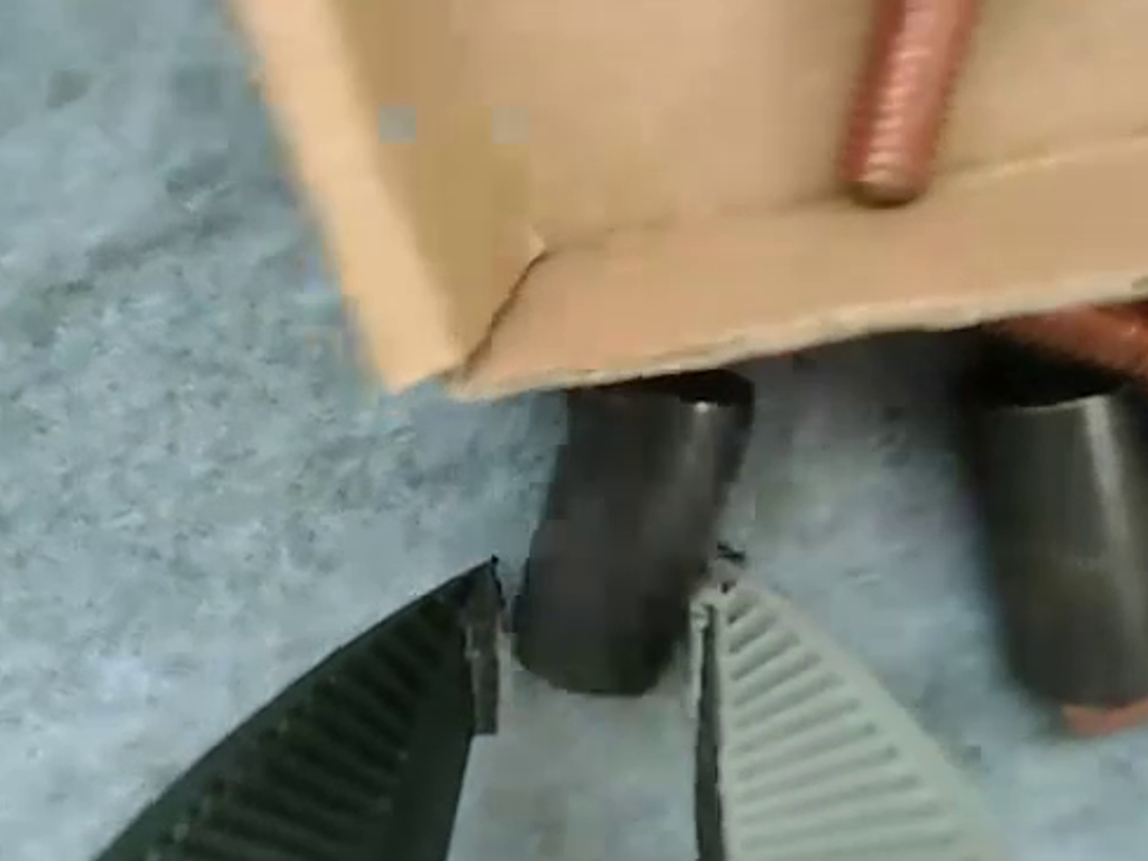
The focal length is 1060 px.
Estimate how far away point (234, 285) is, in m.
0.110
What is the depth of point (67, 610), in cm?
12.5
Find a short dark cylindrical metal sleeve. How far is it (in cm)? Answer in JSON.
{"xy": [1076, 492], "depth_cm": 10.6}
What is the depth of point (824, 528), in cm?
11.5
